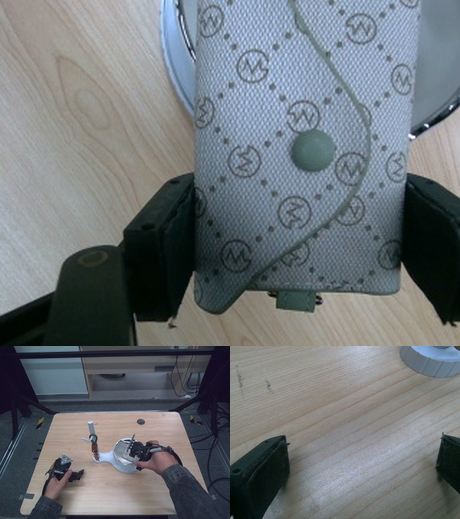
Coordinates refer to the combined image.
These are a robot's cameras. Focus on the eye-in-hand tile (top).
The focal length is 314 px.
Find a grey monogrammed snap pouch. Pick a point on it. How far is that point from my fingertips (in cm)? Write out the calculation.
Where the fingertips would meet: at (296, 191), depth ≈ 11.2 cm
Grey monogrammed snap pouch: at (301, 145), depth ≈ 7.8 cm
Forward = object depth - fingertip depth = 7.8 - 11.2 = -3.4 cm
Right of the fingertips ≈ -0.1 cm
Down from the fingertips ≈ -1.3 cm
Total distance = √(forward² + right² + down²) = √((-3.4)² + (-0.1)² + (-1.3)²) = 3.6 cm
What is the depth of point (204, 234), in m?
0.084
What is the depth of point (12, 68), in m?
0.167
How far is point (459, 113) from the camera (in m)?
0.251
